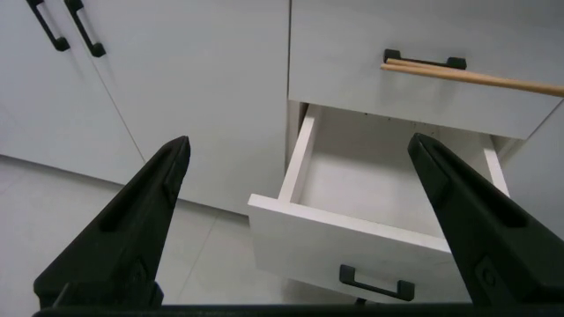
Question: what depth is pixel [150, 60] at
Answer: around 0.515 m

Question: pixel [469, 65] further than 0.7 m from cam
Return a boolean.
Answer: false

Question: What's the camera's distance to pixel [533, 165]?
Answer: around 0.470 m

